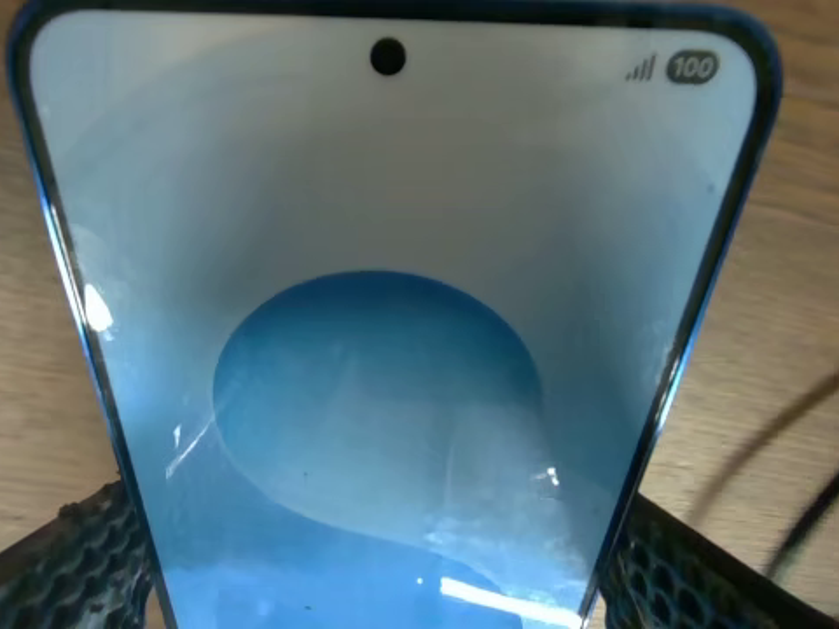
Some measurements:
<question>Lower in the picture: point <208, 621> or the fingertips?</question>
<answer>point <208, 621></answer>
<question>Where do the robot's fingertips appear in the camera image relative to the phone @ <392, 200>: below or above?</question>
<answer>below</answer>
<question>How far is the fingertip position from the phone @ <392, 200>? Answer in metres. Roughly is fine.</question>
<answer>0.06 m</answer>
